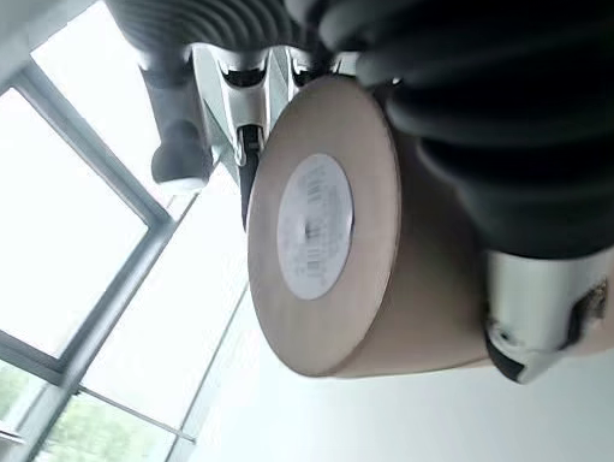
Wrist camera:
- Tell me which of the spot at x=589, y=306 and the spot at x=173, y=60 sits nearer to the lens.
= spot at x=589, y=306
- Find the distance between the spot at x=238, y=125 and the camera. Measure in centimetres.
= 13.8
- Any idea how far the spot at x=399, y=311 is from the spot at x=395, y=343 in centimetres?
= 1.0
- How far does the spot at x=494, y=227 lie from the point of view of this shot in centimetres?
= 6.6
- What distance is the spot at x=399, y=311 from the camera at in centimetres?
= 7.7
- What is the depth value of the spot at x=337, y=308 in centimetres?
= 8.6
